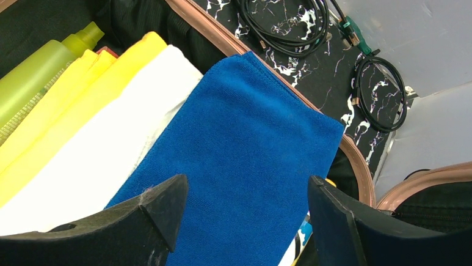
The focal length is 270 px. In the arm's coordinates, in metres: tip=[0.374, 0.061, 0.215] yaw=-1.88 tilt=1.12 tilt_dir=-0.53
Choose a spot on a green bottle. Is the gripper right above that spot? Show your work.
Green bottle: pixel (25, 84)
Where the gripper would land: (206, 188)
Offset right in the image ≈ -0.146 m
Offset up in the image ≈ 0.087 m
Image right, in the arm's axes = (cos(yaw), sin(yaw)) = (cos(-1.88), sin(-1.88)) = (-0.304, -0.953)
Image up, in the arm's axes = (-sin(yaw), cos(yaw)) = (0.953, -0.304)
Move = offset right × image right + offset up × image up = -0.146 × (-0.304, -0.953) + 0.087 × (0.953, -0.304) = (0.127, 0.113) m
New position = tip + move = (0.374, 0.061) + (0.127, 0.113) = (0.501, 0.174) m
Distance to move = √(0.127² + 0.113²) = 0.170 m
Lined up (within 0.02 m)? 0.170 ≥ 0.02, so no
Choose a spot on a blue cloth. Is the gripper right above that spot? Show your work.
Blue cloth: pixel (245, 139)
Where the gripper would land: (206, 188)
Offset right in the image ≈ 0.032 m
Offset up in the image ≈ 0.044 m
Image right, in the arm's axes = (cos(yaw), sin(yaw)) = (cos(-1.88), sin(-1.88)) = (-0.304, -0.953)
Image up, in the arm's axes = (-sin(yaw), cos(yaw)) = (0.953, -0.304)
Move = offset right × image right + offset up × image up = 0.032 × (-0.304, -0.953) + 0.044 × (0.953, -0.304) = (0.032, -0.044) m
New position = tip + move = (0.374, 0.061) + (0.032, -0.044) = (0.406, 0.017) m
Distance to move = √(0.032² + (-0.044)²) = 0.054 m
Lined up (within 0.02 m)? 0.054 ≥ 0.02, so no
